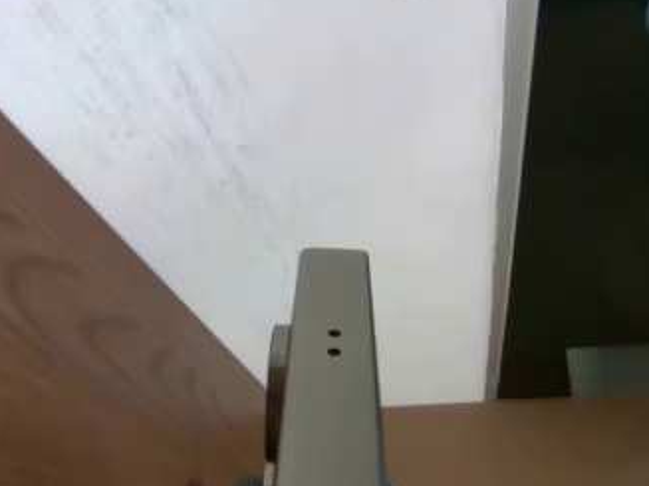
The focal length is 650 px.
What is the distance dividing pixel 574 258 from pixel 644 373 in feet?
1.323

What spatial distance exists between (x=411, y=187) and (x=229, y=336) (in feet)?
1.350

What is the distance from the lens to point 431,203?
0.582 metres

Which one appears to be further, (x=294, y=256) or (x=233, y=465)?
(x=233, y=465)

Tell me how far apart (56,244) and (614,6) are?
457mm

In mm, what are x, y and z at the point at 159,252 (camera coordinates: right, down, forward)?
(-169, 11, 662)

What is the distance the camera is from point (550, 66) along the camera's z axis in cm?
50.1

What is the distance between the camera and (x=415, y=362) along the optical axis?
0.954 meters

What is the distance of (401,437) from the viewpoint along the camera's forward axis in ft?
3.638

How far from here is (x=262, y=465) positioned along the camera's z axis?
1019 millimetres

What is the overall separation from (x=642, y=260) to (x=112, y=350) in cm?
60.4

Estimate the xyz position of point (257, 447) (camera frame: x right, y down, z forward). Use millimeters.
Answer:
(-107, 324, 1005)

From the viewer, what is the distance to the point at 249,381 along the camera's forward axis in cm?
98.9

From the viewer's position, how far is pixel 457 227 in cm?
61.7

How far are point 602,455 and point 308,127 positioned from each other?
810 mm

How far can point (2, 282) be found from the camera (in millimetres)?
453

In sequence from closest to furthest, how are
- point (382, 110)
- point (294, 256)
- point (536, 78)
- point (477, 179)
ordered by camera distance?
point (382, 110) → point (536, 78) → point (477, 179) → point (294, 256)

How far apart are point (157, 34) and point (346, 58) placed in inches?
4.77

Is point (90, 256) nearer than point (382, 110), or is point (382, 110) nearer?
point (382, 110)

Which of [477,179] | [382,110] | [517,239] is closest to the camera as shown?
[382,110]

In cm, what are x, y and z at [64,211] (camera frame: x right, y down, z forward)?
(-21.9, -2.6, 54.1)

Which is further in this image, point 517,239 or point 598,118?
point 517,239

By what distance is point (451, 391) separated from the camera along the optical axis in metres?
1.078
